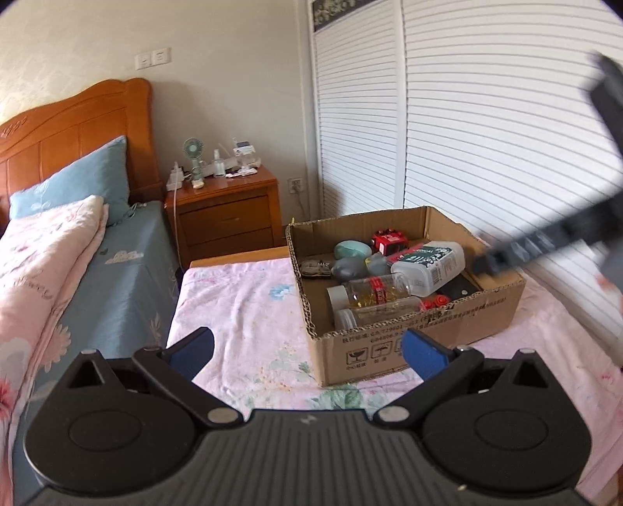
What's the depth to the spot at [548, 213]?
Somewhere near 16.7 inches.
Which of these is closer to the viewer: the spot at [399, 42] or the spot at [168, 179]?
The spot at [399, 42] is nearer.
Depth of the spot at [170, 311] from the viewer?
Its depth is about 33.1 inches.
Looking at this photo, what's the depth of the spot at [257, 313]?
The spot at [257, 313] sits about 15.1 inches away.
